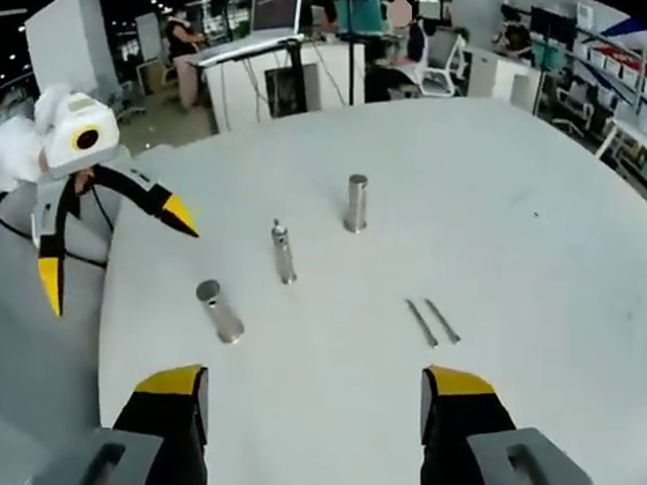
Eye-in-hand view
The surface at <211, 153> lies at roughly 0.489 metres from the camera.
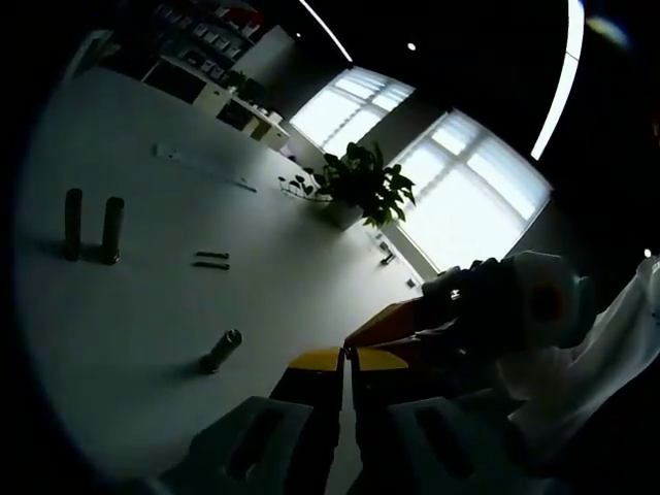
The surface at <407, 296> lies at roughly 0.936 metres from the camera.
